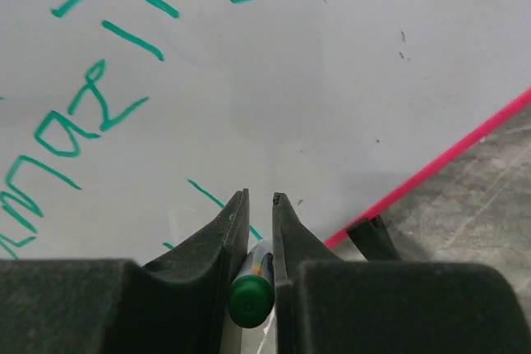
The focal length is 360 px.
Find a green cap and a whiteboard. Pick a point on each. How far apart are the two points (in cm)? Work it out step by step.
Green cap: pixel (251, 292), depth ≈ 7.8 cm
Whiteboard: pixel (142, 86), depth ≈ 16.1 cm
Offset in the image plane ≈ 8.2 cm
Depth offset = 16.1 - 7.8 = 8.3 cm
Straight-line distance = sqrt(offset in the image plane^2 + depth offset^2) = sqrt(8.2^2 + 8.3^2) = 11.7 cm
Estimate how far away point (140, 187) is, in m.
0.187
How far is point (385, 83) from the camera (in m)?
0.156
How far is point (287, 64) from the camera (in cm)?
15.4
